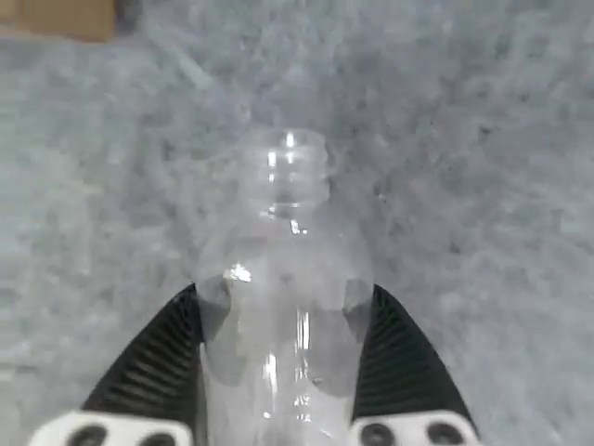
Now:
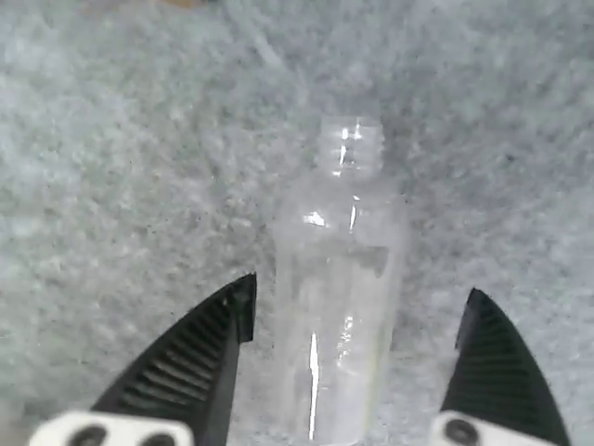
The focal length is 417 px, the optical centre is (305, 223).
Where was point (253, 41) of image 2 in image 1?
[179, 64]
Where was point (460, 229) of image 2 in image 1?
[453, 219]
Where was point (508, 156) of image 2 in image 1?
[483, 129]
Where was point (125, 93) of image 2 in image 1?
[60, 149]
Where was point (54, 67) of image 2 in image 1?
out of view
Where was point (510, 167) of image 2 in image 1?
[488, 141]
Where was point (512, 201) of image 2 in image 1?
[501, 176]
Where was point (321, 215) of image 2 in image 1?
moved
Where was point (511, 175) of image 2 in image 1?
[490, 150]
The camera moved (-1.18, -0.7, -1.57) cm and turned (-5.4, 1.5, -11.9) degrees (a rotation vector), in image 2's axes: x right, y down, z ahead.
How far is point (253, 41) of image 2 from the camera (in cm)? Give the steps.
Match in image 1: (179, 64)
Lens distortion: small
Without the rotation = (179, 64) rotated by (5.4, -1.5, 11.9) degrees = (203, -9)
Shift in x = 203 - 253 = -50 px
Pixels from centre = 203 - 305 = -102 px
Depth = (focal length * move right - pixels from centre * move ahead) / shift = (417 * (-1.18) - (-102) * (-1.57)) / (-50) = (-492.06 - 160.14) / (-50) = -652.2 / (-50) = 13.0 cm
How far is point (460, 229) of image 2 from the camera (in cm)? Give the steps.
Match in image 1: (453, 219)
Lens distortion: small
Without the rotation = (453, 219) rotated by (5.4, -1.5, 11.9) degrees = (443, 209)
Shift in y = 209 - 229 = -20 px
Pixels from centre = 209 - 223 = -14 px
Depth = (focal length * move down - pixels from centre * move ahead) / shift = (417 * (-0.7) - (-14) * (-1.57)) / (-20) = (-291.9 - 21.98) / (-20) = -313.88 / (-20) = 15.7 cm
